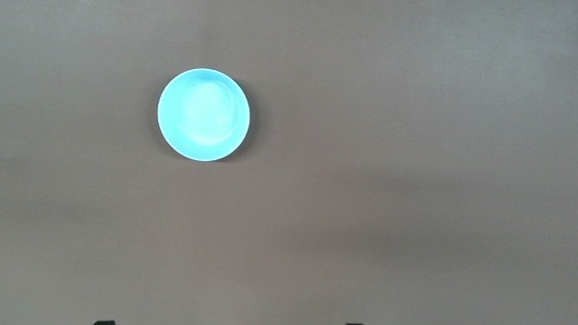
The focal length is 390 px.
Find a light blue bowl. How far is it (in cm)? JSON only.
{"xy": [202, 109], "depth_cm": 54.4}
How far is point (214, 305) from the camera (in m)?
0.638
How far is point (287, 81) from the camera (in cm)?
53.6
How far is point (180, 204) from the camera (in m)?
0.587
